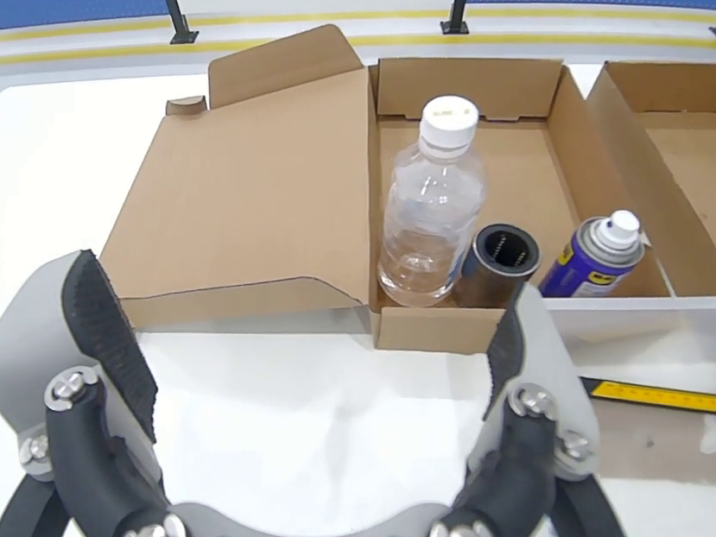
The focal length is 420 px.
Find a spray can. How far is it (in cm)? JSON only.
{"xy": [603, 250], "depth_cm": 27.3}
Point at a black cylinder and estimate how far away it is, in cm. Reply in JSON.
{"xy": [510, 244], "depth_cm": 32.5}
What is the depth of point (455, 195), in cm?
25.6
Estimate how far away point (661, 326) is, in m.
0.272
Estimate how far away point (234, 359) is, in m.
0.350
